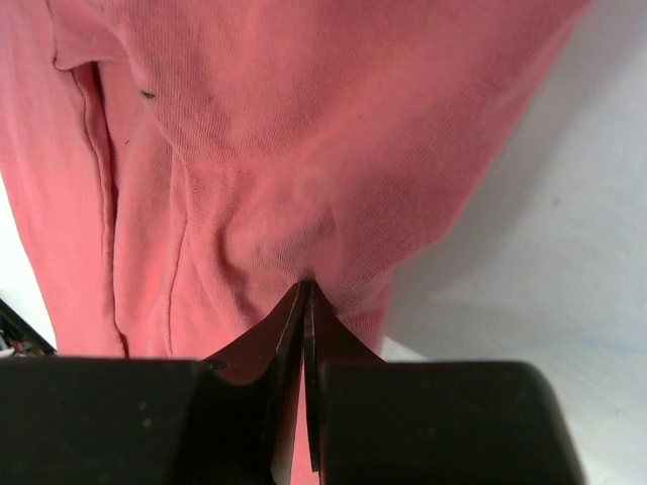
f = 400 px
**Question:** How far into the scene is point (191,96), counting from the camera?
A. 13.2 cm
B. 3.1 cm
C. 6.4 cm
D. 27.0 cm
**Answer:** A.

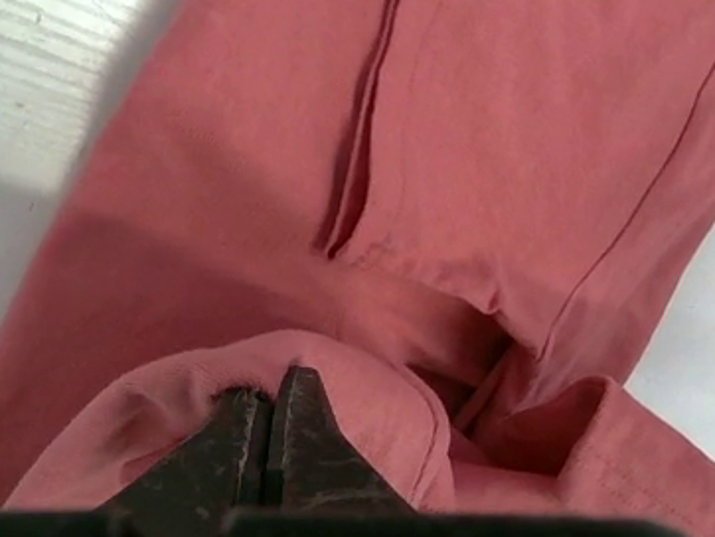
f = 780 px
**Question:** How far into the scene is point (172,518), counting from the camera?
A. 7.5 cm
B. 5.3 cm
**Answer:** A.

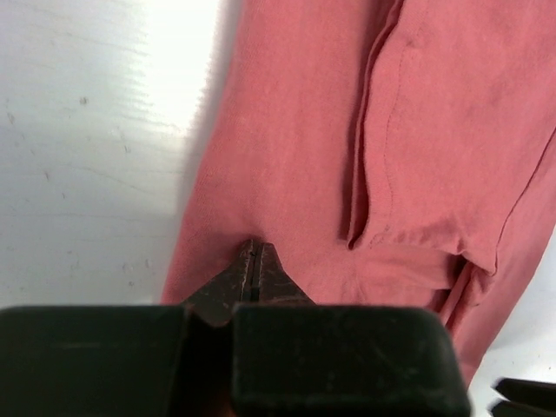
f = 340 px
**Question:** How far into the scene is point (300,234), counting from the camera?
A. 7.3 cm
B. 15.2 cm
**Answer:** B.

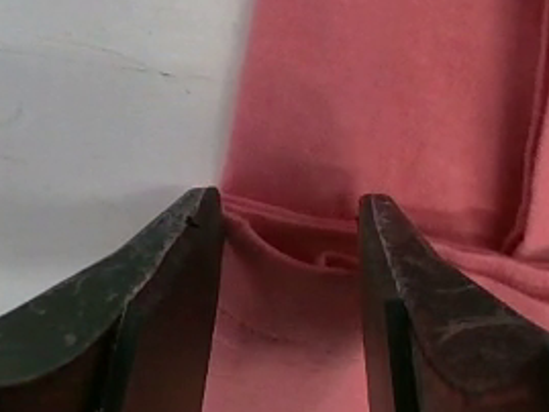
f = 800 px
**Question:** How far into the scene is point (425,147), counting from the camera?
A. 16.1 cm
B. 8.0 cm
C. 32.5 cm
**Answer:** A.

